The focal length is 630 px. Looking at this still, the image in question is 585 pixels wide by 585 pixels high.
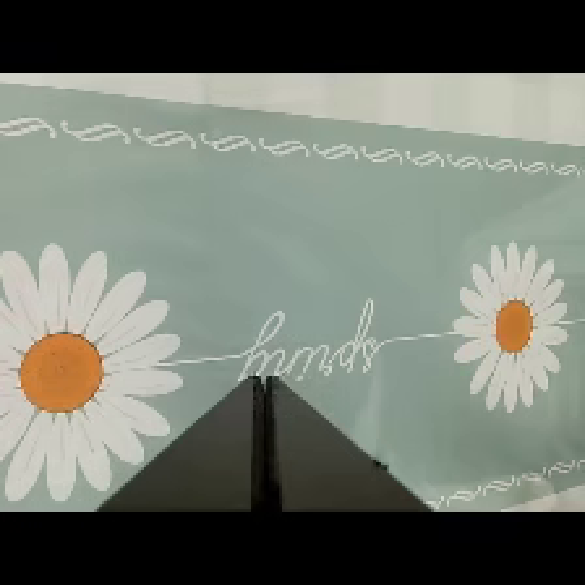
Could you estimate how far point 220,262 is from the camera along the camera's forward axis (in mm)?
333

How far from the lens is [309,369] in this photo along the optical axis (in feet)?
1.196

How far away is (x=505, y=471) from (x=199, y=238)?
0.287m

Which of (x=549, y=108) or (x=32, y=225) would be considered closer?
(x=32, y=225)

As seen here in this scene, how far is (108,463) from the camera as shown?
0.309 meters

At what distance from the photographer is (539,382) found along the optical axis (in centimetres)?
46.6

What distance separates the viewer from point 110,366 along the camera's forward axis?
307 millimetres

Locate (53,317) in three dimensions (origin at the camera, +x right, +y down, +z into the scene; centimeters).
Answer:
(-10.2, 0.7, 29.3)

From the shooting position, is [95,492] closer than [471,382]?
Yes

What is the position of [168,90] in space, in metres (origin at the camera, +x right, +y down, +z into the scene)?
(-0.052, -0.106, 0.313)

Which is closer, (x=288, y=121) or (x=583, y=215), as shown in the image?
(x=288, y=121)

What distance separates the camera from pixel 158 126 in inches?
12.28

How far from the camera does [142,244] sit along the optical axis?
312mm

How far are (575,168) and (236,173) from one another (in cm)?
28.6

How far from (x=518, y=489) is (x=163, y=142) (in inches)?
13.90

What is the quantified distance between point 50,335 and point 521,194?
33.2 centimetres

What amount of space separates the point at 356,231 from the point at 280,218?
0.053 m

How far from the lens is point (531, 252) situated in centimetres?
45.3

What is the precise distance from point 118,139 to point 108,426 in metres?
0.140

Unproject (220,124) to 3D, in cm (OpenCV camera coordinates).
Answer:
(-2.7, -9.4, 32.9)

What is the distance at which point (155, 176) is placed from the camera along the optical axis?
1.027 ft
